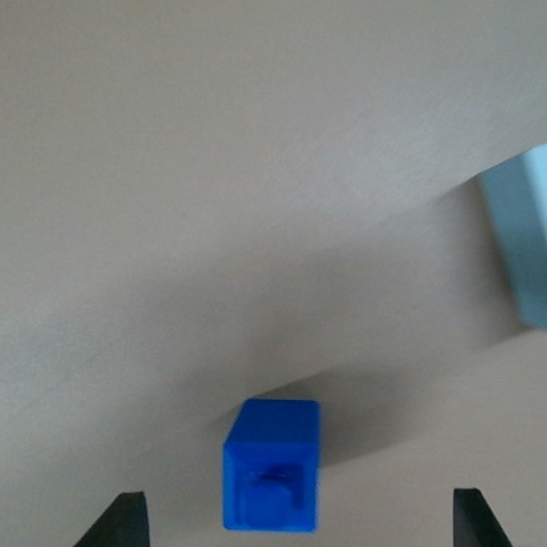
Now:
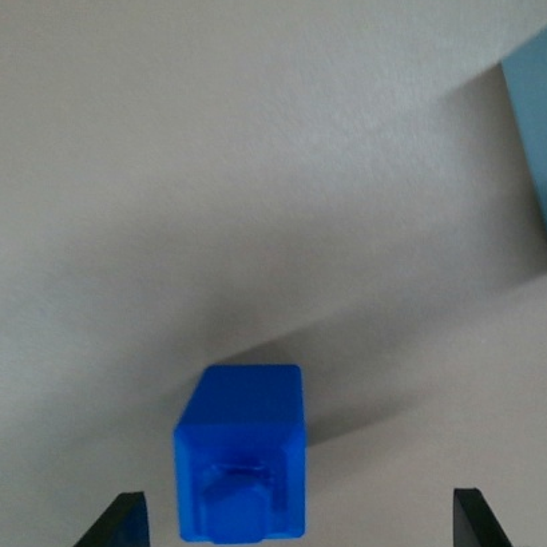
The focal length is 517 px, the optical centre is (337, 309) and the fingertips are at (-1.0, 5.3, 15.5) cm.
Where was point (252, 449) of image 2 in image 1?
[280, 462]
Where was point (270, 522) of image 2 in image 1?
[291, 516]
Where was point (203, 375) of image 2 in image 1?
[243, 406]
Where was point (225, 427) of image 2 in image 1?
[260, 445]
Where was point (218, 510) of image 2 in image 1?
[253, 505]
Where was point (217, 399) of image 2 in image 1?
[254, 424]
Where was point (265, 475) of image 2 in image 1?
[288, 481]
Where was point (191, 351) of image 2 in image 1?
[233, 386]
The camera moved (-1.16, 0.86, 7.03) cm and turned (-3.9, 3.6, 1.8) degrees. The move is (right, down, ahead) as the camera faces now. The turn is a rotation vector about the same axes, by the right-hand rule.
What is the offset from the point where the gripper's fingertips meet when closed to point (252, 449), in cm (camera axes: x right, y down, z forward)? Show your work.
In image 1: (280, 462)
Lens distortion: small
With the camera's turn undone = (280, 462) rotated by (3.9, -3.6, -1.8) degrees = (252, 428)
Shift in y = 428 - 449 = -21 px
Pixels from centre = 428 - 309 = 119 px
Depth = (focal length × move down - pixels from centre × move ahead) / shift = (517 × 0.86 - 119 × 7.03) / (-21) = (444.62 - 836.57) / (-21) = -391.95 / (-21) = 18.7 cm
Right of the camera = (x - centre x) × depth / focal length = (252 - 337) × 18.7 / 517 = -3.1 cm
Down from the camera = (y - centre y) × depth / focal length = (449 - 309) × 18.7 / 517 = 5.1 cm
Offset = (right, down, depth) - fingertips = (-3.1, 5.1, 18.7) - (-1.0, 5.3, 15.5) = (-2.1, -0.2, 3.2) cm
Between the fingers? no
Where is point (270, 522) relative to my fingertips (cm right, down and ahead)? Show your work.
In image 1: (291, 516)
Lens distortion: small
With the camera's turn undone = (291, 516) rotated by (3.9, -3.6, -1.8) degrees = (265, 479)
Shift in y = 479 - 522 = -43 px
Pixels from centre = 479 - 309 = 170 px
Depth = (focal length × move down - pixels from centre × move ahead) / shift = (517 × 0.86 - 170 × 7.03) / (-43) = (444.62 - 1195.1) / (-43) = -750.48 / (-43) = 17.5 cm
Right of the camera = (x - centre x) × depth / focal length = (270 - 337) × 17.5 / 517 = -2.3 cm
Down from the camera = (y - centre y) × depth / focal length = (522 - 309) × 17.5 / 517 = 7.2 cm
Offset = (right, down, depth) - fingertips = (-2.3, 7.2, 17.5) - (-1.0, 5.3, 15.5) = (-1.3, 1.9, 2.0) cm
Between the fingers? no
